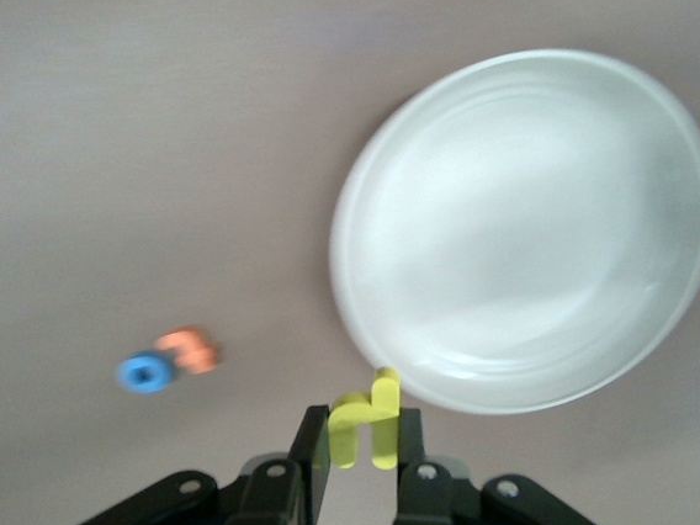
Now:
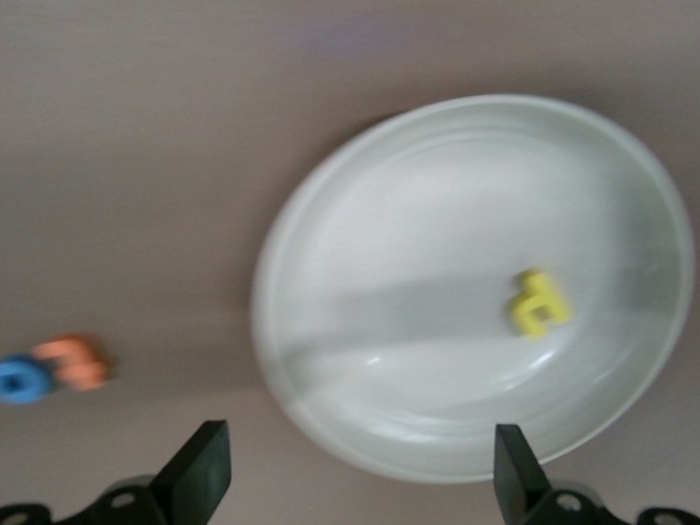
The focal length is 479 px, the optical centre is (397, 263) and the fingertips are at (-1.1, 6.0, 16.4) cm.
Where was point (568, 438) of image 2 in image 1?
[609, 369]
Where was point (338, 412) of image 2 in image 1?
[415, 361]
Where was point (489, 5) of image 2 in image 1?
out of view
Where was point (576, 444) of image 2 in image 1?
[616, 374]
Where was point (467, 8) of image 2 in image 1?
out of view
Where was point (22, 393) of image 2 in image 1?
[151, 383]
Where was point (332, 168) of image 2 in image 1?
[377, 148]
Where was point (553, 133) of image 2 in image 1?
[564, 82]
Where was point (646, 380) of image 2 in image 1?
[675, 312]
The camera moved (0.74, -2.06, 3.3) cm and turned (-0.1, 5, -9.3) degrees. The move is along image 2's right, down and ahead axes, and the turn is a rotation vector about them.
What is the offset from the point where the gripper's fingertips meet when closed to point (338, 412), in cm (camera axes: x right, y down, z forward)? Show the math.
Match in image 1: (415, 361)
Lens distortion: small
Corrected for the turn = (415, 361) rotated by (0.1, -5, 9.3) degrees = (357, 359)
Shift in y = 359 - 412 = -53 px
Pixels from centre = 359 - 263 = 96 px
Depth = (focal length × move down - pixels from centre × move ahead) / shift = (479 × (-2.06) - 96 × 3.3) / (-53) = (-986.74 - 316.8) / (-53) = -1303.54 / (-53) = 24.6 cm
Right of the camera = (x - centre x) × depth / focal length = (338 - 397) × 24.6 / 479 = -3.0 cm
Down from the camera = (y - centre y) × depth / focal length = (412 - 263) × 24.6 / 479 = 7.7 cm
From the fingertips = (right, down, depth) - fingertips = (-3.0, 7.7, 24.6) - (-1.1, 6.0, 16.4) = (-1.9, 1.7, 8.2) cm
Between the fingers? no
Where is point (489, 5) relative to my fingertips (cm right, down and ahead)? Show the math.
Match in image 1: out of view, so can't triangulate
Depth ≈ 19.1 cm
Right of the camera = (x - centre x) × depth / focal length = (489 - 397) × 19.1 / 479 = 3.7 cm
Down from the camera = (y - centre y) × depth / focal length = (5 - 263) × 19.1 / 479 = -10.3 cm
From the fingertips = (right, down, depth) - fingertips = (3.7, -10.3, 19.1) - (-1.1, 6.0, 16.4) = (4.8, -16.3, 2.7) cm
Between the fingers? no
